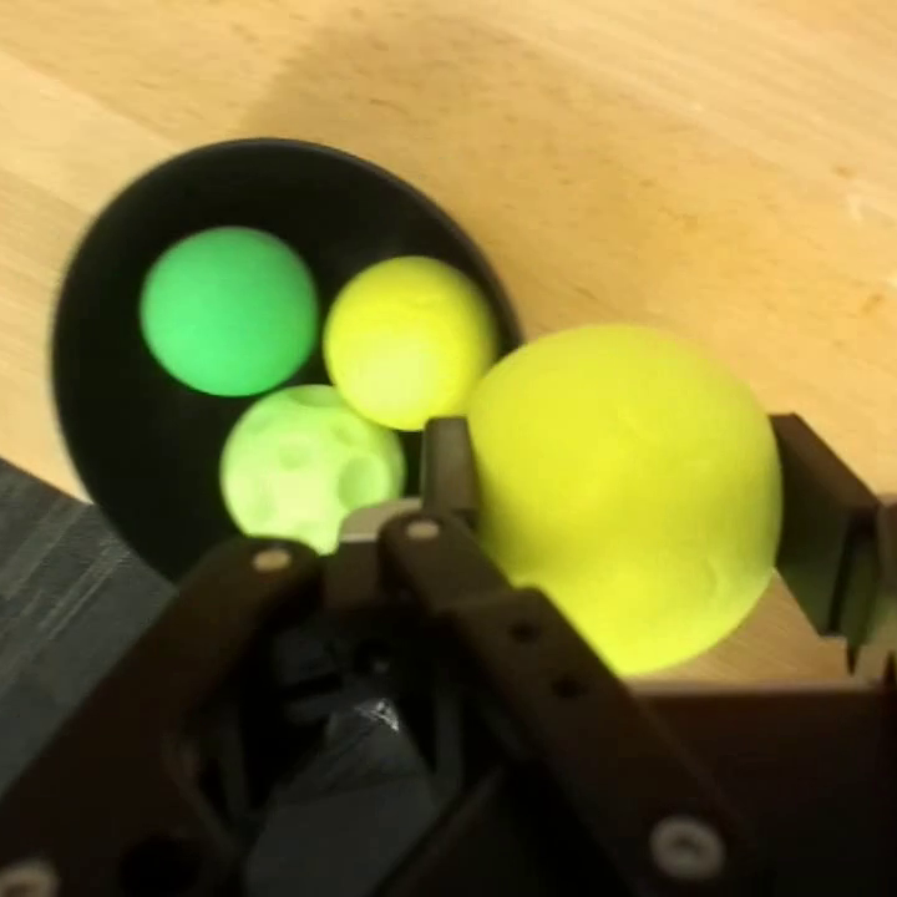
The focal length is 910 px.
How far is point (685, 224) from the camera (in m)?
0.313
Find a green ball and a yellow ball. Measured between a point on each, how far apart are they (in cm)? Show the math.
Green ball: pixel (226, 294), depth ≈ 29.7 cm
Yellow ball: pixel (409, 328), depth ≈ 28.9 cm
Gap across the image ≈ 6.1 cm
Depth gap = 29.7 - 28.9 = 0.8 cm
Straight-line distance = sqrt(gap across the image^2 + depth gap^2) = sqrt(6.1^2 + 0.8^2) = 6.2 cm
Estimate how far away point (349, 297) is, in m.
0.298
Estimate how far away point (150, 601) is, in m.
1.509
